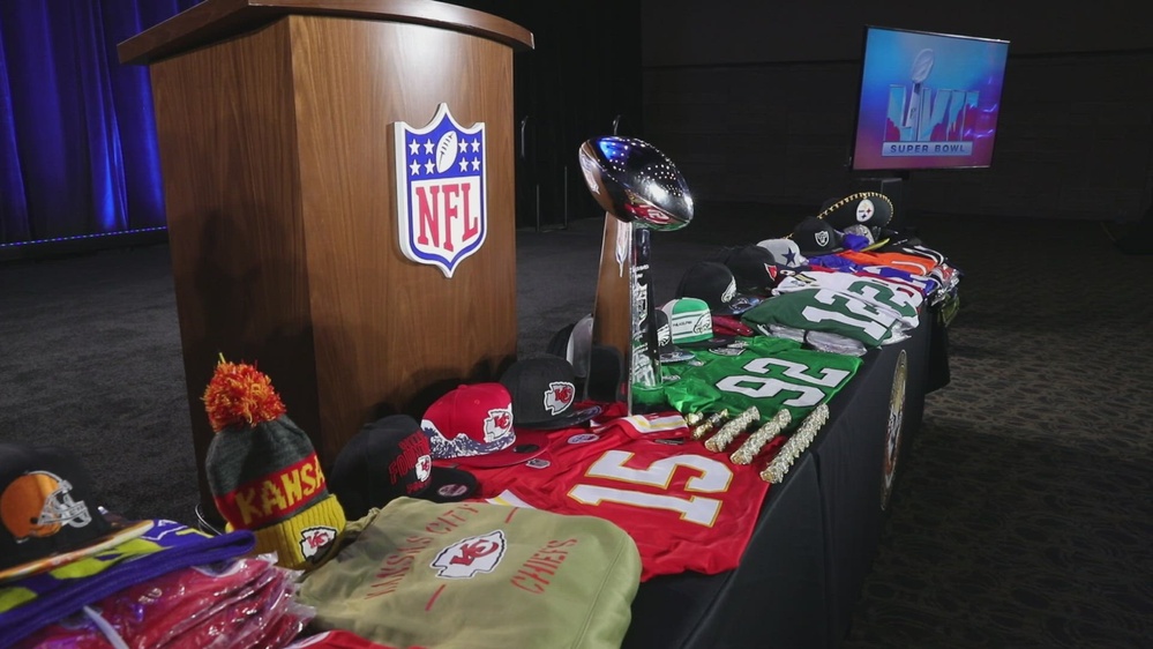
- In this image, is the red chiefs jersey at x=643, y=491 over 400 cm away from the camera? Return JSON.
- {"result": false}
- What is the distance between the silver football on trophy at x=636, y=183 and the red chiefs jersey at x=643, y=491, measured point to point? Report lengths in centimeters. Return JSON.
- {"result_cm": 58}
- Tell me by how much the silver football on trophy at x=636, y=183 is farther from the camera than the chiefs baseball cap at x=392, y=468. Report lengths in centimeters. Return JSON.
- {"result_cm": 26}
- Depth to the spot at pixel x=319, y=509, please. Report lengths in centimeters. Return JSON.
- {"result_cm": 150}
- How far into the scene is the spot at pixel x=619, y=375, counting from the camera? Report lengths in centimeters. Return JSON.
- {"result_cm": 219}
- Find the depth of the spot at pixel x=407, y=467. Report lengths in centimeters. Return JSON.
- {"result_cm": 170}
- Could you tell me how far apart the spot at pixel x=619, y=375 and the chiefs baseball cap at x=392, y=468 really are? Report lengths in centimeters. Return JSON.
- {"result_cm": 66}
